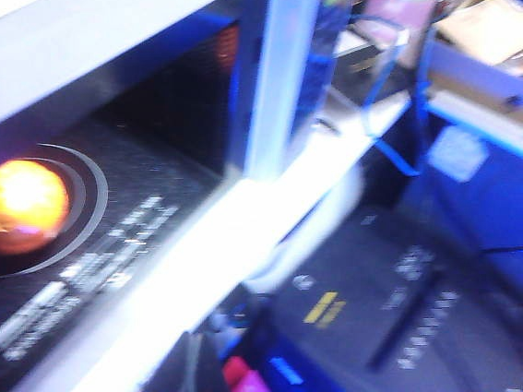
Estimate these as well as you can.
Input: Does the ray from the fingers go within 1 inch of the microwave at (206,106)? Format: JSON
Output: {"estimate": false}
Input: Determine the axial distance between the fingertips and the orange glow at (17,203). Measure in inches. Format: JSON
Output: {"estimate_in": 8.5}
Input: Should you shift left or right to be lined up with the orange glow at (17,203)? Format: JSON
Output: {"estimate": "left"}
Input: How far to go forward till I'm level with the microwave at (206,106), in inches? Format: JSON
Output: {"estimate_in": 12.2}
